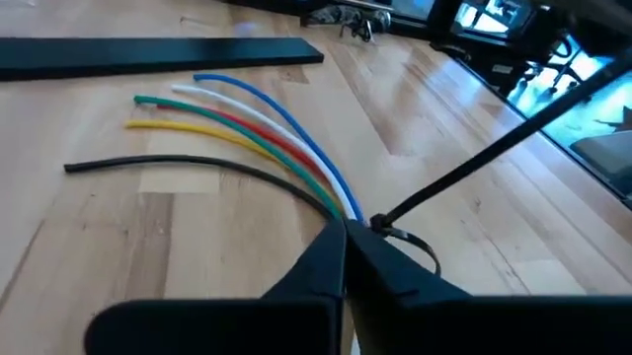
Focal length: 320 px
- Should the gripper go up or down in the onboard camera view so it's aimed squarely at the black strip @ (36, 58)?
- Go up.
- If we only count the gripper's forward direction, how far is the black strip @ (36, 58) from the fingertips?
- Estimated 15.3 cm.
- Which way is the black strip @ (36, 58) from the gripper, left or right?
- For the black strip @ (36, 58), it's left.
